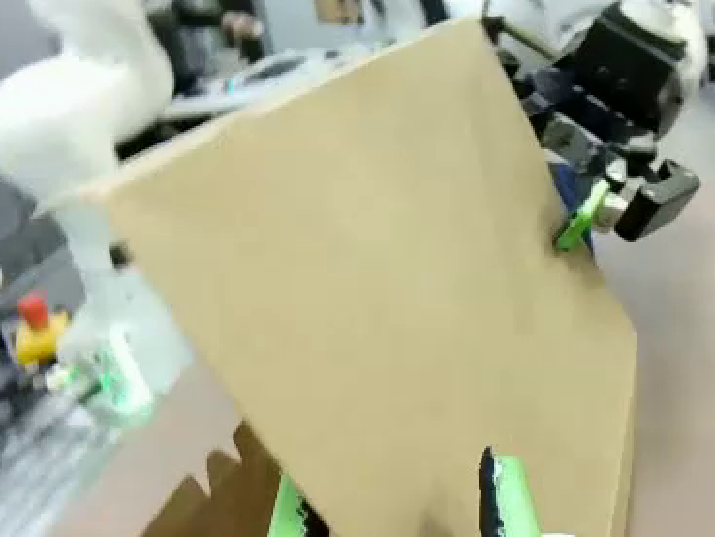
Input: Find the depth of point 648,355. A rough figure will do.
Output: Approximately 0.47 m
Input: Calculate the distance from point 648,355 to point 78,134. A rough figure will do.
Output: Approximately 0.52 m
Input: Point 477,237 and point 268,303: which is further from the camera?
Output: Point 477,237
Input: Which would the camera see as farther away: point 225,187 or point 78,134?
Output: Point 78,134
